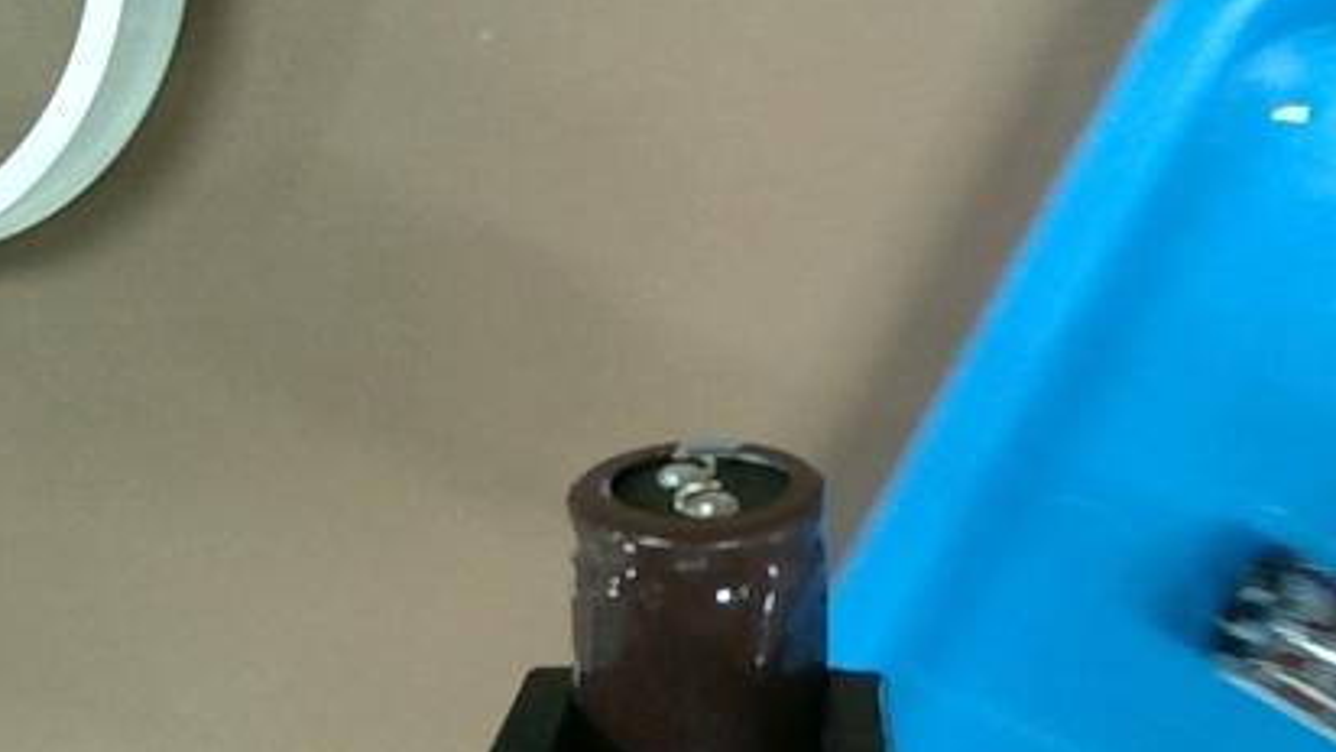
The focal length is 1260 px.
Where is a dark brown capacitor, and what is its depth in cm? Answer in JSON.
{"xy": [698, 549], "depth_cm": 13.0}
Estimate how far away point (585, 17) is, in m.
0.26
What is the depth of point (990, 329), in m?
0.23
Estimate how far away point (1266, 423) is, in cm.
26.3
